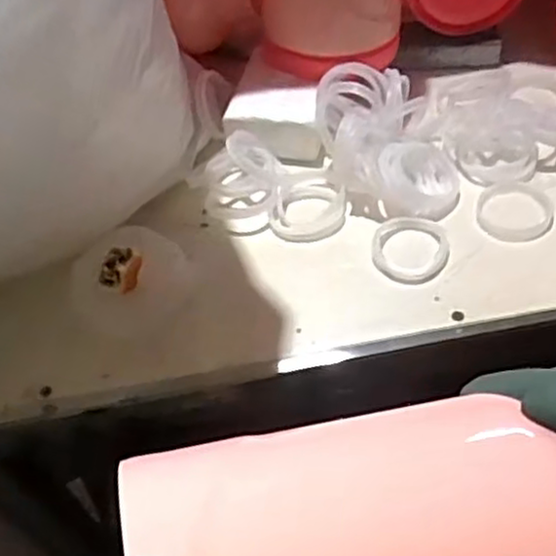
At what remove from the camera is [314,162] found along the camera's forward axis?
71.8cm

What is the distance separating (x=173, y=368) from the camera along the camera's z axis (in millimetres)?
564

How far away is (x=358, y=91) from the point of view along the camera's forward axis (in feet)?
2.158

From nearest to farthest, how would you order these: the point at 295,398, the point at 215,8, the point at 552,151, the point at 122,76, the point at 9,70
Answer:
the point at 9,70 < the point at 122,76 < the point at 295,398 < the point at 552,151 < the point at 215,8

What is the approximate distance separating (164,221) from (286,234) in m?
0.116

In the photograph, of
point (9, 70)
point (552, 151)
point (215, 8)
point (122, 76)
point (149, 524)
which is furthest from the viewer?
point (215, 8)

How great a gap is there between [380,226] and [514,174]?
0.439ft

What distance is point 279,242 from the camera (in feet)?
2.104

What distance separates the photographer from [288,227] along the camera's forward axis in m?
0.643

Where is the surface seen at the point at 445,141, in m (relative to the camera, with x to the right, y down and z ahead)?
(0.158, -0.128, 0.690)

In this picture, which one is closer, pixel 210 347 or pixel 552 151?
pixel 210 347

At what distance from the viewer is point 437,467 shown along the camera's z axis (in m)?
0.337

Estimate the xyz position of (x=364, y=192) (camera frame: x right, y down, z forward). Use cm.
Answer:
(7.7, -7.5, 65.1)

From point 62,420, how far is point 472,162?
1.388ft

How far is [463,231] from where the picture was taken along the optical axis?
0.625 m

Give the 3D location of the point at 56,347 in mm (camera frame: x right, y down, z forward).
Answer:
(-173, 55, 583)

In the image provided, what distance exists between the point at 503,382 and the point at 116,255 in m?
0.316

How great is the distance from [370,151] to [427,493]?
1.311 feet

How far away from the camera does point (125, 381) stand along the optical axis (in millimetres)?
563

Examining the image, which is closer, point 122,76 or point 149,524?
point 149,524

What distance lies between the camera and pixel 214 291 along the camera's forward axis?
60.6 cm

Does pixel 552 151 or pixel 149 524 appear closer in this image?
pixel 149 524

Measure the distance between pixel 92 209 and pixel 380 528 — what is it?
373 mm
